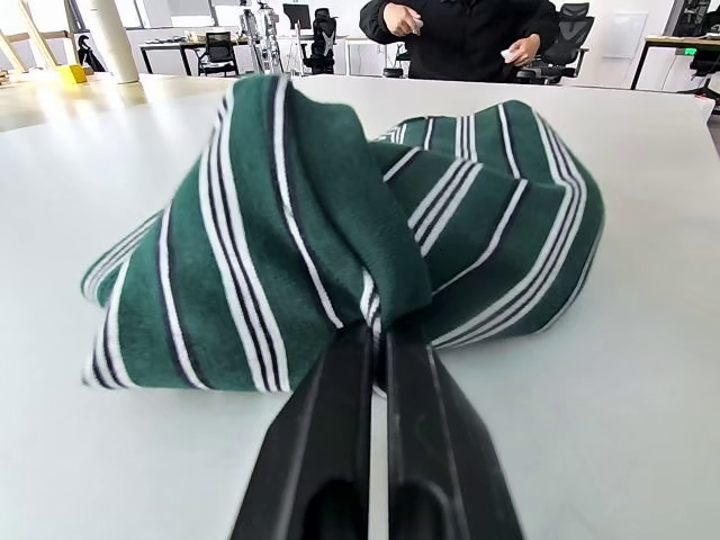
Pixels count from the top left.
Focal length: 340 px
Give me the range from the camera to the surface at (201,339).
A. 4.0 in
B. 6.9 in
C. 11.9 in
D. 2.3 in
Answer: A.
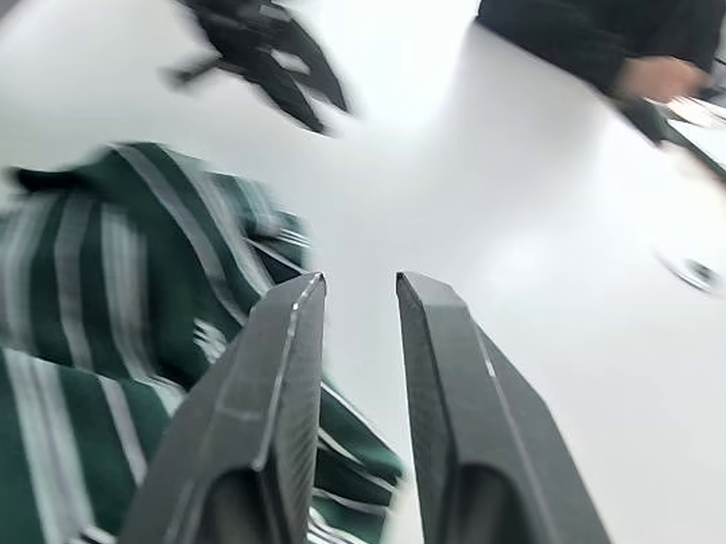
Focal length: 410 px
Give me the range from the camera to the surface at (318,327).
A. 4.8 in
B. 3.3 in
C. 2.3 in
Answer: B.
